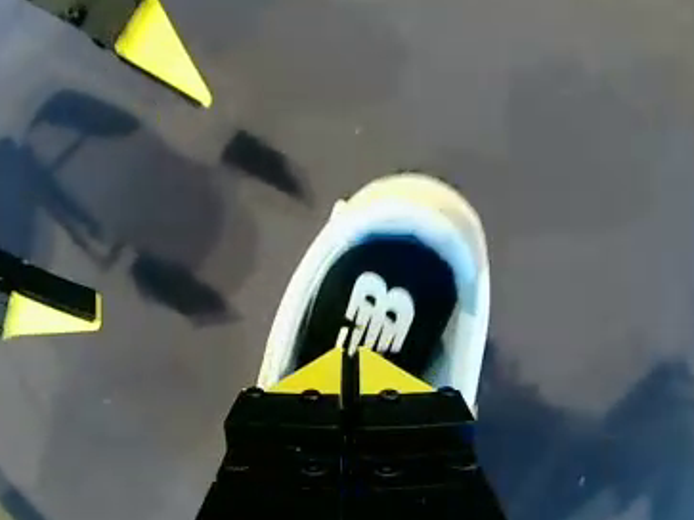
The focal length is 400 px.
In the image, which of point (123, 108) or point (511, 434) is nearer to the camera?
point (511, 434)

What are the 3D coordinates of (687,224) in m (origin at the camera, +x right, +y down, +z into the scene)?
(0.257, -0.015, 0.224)

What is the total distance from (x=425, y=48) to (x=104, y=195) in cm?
26.3

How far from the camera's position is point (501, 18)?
0.244 meters

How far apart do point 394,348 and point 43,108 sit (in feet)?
1.214

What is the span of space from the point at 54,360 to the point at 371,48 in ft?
1.161

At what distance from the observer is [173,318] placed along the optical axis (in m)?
0.257

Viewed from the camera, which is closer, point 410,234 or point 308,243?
point 410,234

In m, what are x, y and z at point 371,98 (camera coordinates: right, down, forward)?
(0.016, -0.106, 0.251)

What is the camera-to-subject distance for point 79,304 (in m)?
0.123

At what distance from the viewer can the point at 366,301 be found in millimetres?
169

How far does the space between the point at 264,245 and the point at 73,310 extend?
0.144 m

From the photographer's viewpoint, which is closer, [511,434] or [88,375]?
[511,434]

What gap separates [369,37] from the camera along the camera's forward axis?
253 mm

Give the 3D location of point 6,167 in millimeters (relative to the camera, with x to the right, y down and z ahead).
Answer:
(-335, -75, 282)

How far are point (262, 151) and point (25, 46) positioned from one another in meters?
0.340

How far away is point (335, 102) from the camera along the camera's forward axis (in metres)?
0.253

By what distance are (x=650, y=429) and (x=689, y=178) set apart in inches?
7.66

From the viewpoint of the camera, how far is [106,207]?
10.48 inches

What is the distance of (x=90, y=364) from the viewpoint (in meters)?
0.262

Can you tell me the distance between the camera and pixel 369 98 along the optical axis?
0.823 ft
